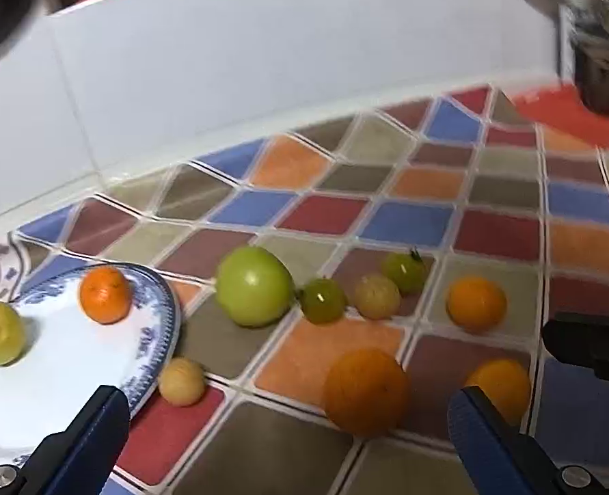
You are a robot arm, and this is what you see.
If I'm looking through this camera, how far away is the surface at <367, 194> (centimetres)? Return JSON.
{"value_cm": 39.0}
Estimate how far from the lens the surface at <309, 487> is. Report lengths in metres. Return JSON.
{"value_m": 0.166}
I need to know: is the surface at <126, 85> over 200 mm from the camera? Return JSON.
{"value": true}
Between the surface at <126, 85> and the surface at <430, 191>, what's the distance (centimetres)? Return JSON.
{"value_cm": 32.5}
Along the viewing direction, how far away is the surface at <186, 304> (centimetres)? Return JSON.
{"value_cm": 29.3}
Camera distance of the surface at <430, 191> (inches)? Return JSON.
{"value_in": 14.8}
